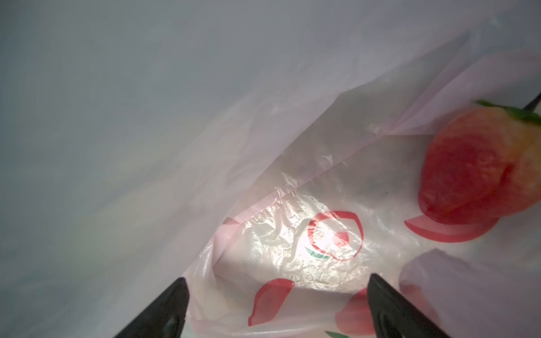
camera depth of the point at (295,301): 19.2 centimeters
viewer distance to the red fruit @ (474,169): 13.2 centimeters
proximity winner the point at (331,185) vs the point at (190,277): the point at (331,185)
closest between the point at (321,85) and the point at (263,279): the point at (321,85)
